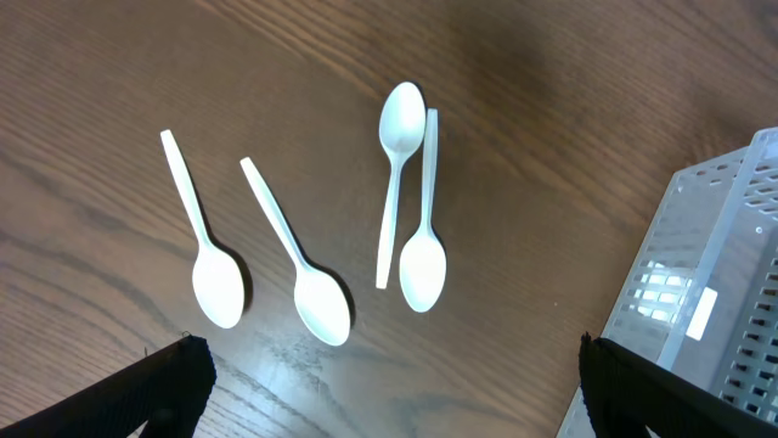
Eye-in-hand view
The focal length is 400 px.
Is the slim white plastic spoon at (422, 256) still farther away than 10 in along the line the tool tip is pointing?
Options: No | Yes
No
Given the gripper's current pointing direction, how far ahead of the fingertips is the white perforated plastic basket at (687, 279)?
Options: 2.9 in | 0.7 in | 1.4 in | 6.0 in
6.0 in
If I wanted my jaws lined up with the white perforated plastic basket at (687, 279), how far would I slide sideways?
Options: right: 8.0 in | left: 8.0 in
right: 8.0 in
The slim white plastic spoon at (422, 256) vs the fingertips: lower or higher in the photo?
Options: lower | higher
higher
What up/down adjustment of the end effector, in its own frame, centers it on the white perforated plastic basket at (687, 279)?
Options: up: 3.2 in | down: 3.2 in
down: 3.2 in
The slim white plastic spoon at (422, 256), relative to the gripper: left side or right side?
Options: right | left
right
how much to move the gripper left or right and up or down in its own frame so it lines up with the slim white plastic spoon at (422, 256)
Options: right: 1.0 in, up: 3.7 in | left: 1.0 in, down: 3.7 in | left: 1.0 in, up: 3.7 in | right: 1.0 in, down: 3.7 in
right: 1.0 in, down: 3.7 in
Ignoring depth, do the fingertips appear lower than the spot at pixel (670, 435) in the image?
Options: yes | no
no
